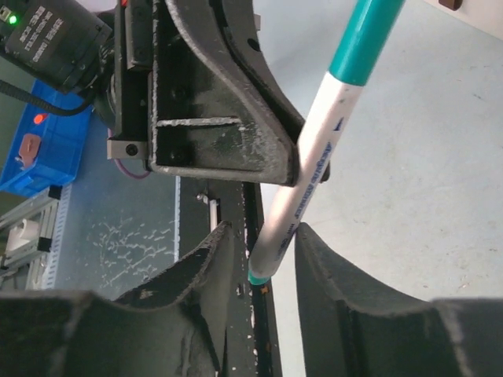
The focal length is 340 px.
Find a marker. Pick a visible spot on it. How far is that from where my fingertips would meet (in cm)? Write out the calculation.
Where the fingertips would meet: at (263, 227), depth ~ 14.9 cm
Marker: at (350, 55), depth ~ 9.7 cm
Ahead = object depth - fingertip depth = 9.7 - 14.9 = -5.2 cm
Right of the fingertips ~ 2.6 cm
Down from the fingertips ~ -5.5 cm
Straight-line distance = sqrt(ahead**2 + right**2 + down**2) = sqrt((-5.2)**2 + 2.6**2 + (-5.5)**2) = 8.0 cm
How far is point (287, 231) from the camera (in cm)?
12.7
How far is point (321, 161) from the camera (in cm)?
11.4
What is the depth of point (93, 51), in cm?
21.0
